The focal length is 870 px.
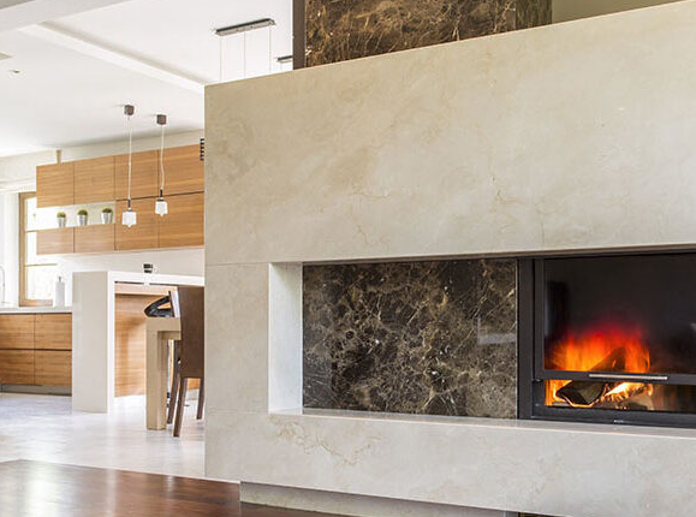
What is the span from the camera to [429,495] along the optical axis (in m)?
2.86

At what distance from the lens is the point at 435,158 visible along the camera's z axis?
295 centimetres

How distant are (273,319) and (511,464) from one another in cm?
103

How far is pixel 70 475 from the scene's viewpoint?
3856mm

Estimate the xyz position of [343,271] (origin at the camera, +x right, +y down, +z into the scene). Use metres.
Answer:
(-0.02, 0.05, 3.33)

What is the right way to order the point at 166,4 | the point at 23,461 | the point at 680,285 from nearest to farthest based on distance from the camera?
1. the point at 680,285
2. the point at 23,461
3. the point at 166,4

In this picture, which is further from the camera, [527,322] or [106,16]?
[106,16]

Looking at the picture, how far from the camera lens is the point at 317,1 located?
350 cm

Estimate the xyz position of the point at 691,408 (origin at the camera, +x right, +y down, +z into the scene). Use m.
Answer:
(1.15, 0.50, 2.92)

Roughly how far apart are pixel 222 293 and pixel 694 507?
1.80m

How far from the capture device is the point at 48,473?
12.8 ft

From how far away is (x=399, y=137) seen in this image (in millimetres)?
3025

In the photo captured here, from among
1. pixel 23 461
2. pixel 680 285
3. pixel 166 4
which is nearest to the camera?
pixel 680 285

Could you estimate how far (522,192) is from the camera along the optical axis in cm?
279

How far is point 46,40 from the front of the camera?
561cm

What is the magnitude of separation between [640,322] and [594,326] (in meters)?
0.15

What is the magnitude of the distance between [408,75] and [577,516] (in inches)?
60.6

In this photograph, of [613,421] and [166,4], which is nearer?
[613,421]

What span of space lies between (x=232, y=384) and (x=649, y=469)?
1533 mm

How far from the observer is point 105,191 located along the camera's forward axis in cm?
876

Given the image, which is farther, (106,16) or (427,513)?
(106,16)

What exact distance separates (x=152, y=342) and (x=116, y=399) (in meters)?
1.75

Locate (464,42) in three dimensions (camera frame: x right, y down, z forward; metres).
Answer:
(0.39, -0.72, 2.91)
